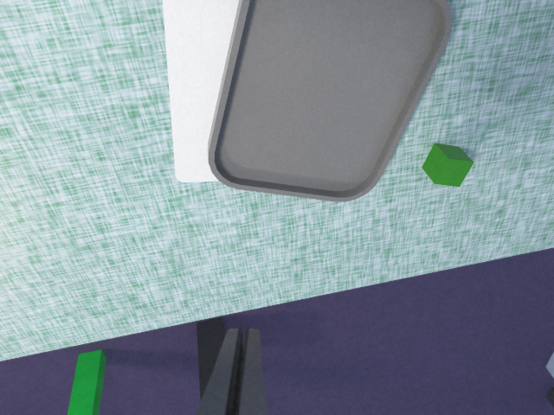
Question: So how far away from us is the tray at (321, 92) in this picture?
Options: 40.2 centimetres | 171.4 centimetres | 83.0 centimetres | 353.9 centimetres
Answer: 40.2 centimetres

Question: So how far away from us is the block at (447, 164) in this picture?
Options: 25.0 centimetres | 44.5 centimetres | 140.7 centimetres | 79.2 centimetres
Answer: 44.5 centimetres

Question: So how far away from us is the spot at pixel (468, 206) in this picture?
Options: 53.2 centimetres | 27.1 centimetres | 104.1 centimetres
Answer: 53.2 centimetres

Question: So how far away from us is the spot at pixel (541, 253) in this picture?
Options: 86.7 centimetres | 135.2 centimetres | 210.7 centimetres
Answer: 210.7 centimetres

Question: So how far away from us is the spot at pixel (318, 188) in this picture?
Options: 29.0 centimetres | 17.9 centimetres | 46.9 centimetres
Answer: 46.9 centimetres

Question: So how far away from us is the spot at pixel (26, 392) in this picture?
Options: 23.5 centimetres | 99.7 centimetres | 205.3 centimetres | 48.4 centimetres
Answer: 205.3 centimetres

